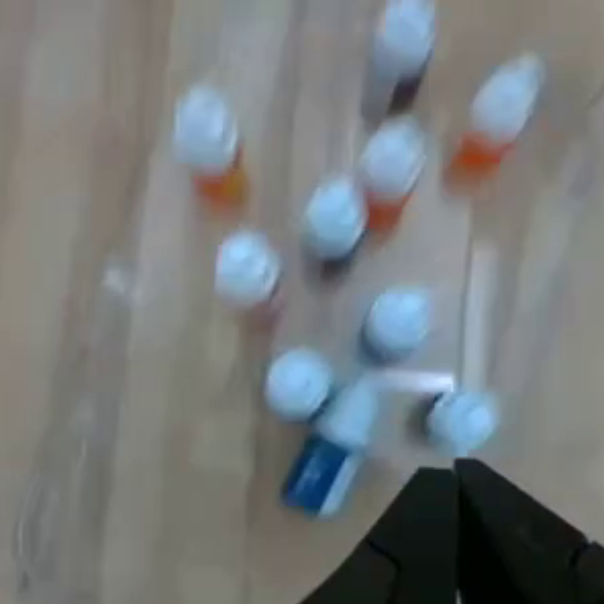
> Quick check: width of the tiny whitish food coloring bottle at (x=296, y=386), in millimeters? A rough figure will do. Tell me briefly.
Best guess: 17 mm.
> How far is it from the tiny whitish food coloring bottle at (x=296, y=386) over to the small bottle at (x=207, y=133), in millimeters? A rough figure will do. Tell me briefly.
About 71 mm apart.
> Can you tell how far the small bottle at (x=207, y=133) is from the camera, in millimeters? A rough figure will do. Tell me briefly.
About 172 mm.
